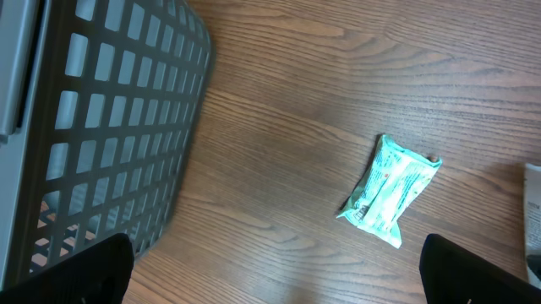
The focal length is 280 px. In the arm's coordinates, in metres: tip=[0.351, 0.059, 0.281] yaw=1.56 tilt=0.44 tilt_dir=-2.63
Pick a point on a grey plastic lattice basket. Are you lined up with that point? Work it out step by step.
Grey plastic lattice basket: pixel (115, 67)
Going straight down, the gripper lands at: (318, 161)
Offset right in the image ≈ -0.141 m
Offset up in the image ≈ 0.088 m
Image right, in the arm's axes = (cos(yaw), sin(yaw)) = (cos(1.56), sin(1.56)) = (0.011, 1.000)
Image up, in the arm's axes = (-sin(yaw), cos(yaw)) = (-1.000, 0.011)
Move = offset right × image right + offset up × image up = -0.141 × (0.011, 1.000) + 0.088 × (-1.000, 0.011) = (-0.090, -0.140) m
Goal = tip + move = (0.351, 0.059) + (-0.090, -0.140) = (0.261, -0.081) m
Distance to move = √((-0.090)² + (-0.140)²) = 0.166 m
Lined up (within 0.02 m)? 0.166 ≥ 0.02, so no
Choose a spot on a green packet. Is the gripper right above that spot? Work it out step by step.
Green packet: pixel (401, 172)
Going straight down, the gripper lands at: (318, 161)
Offset right in the image ≈ 0.102 m
Offset up in the image ≈ -0.008 m
Image right, in the arm's axes = (cos(yaw), sin(yaw)) = (cos(1.56), sin(1.56)) = (0.011, 1.000)
Image up, in the arm's axes = (-sin(yaw), cos(yaw)) = (-1.000, 0.011)
Move = offset right × image right + offset up × image up = 0.102 × (0.011, 1.000) + (-0.008) × (-1.000, 0.011) = (0.009, 0.102) m
Goal = tip + move = (0.351, 0.059) + (0.009, 0.102) = (0.360, 0.161) m
Distance to move = √(0.009² + 0.102²) = 0.102 m
Lined up (within 0.02 m)? 0.102 ≥ 0.02, so no
